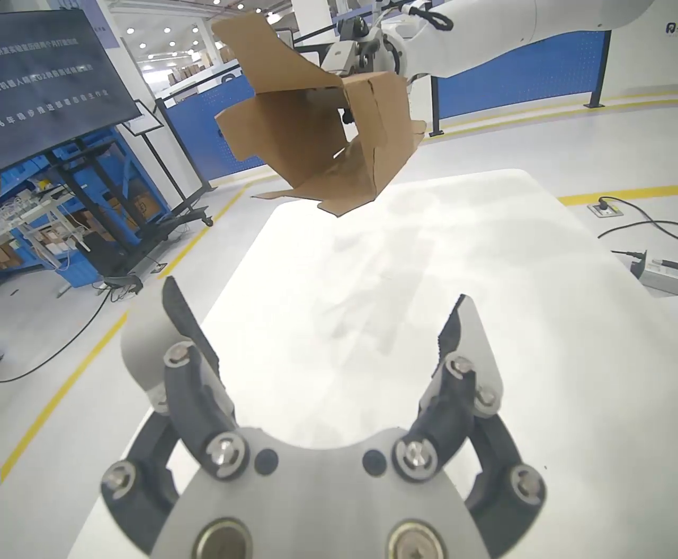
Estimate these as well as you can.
Measured in 3D, the distance from the spot at (85, 368) to the carton at (329, 132) is 1924 millimetres.
Depth comparison of the spot at (85, 368) and the spot at (262, 42): the farther is the spot at (85, 368).
The real-world distance between the spot at (535, 467) and the spot at (313, 183) is approximately 297 millimetres.
The carton at (329, 132) appears at a camera distance of 258 millimetres.
The spot at (535, 467) is at a depth of 180 millimetres.
